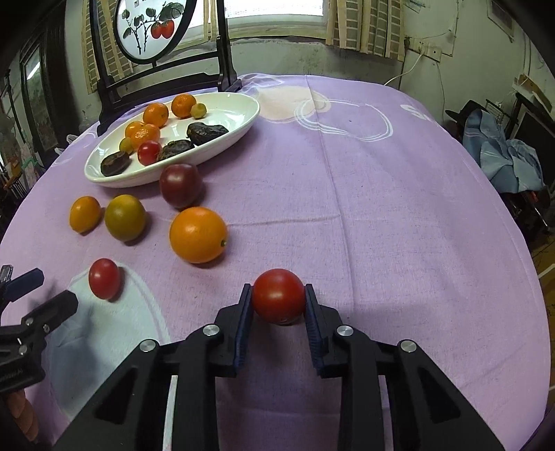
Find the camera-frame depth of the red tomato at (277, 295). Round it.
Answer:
0.10 m
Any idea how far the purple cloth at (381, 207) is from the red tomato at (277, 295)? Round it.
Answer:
0.12 m
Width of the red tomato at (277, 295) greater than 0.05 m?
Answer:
no
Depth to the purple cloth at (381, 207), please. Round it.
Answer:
0.17 m
